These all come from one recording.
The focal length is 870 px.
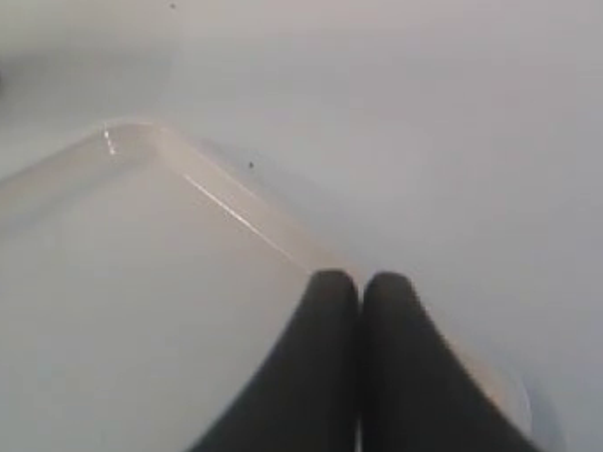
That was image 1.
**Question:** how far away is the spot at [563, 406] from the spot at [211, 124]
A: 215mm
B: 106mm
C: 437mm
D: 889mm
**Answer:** A

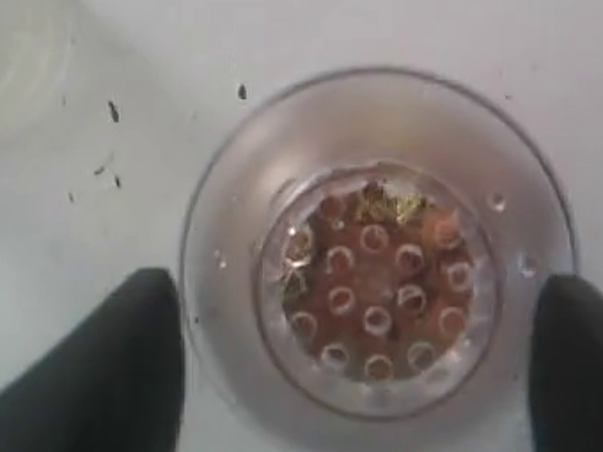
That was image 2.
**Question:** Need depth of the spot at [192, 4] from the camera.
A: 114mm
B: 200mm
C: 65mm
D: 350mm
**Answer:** D

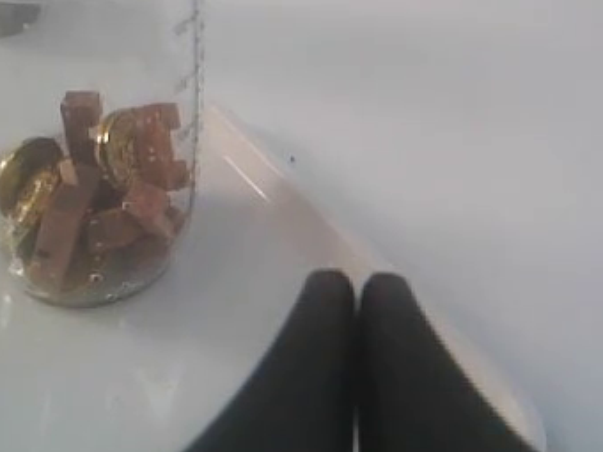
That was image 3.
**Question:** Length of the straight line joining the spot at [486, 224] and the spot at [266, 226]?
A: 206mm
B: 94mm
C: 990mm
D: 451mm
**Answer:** B

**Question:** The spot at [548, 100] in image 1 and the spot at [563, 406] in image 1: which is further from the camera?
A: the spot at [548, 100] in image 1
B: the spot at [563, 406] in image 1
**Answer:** A

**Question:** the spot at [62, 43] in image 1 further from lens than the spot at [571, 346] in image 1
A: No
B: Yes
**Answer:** B

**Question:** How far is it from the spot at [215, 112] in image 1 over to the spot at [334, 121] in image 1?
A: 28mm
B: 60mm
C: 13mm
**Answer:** B

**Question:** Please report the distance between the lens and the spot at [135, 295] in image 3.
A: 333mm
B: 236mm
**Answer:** A

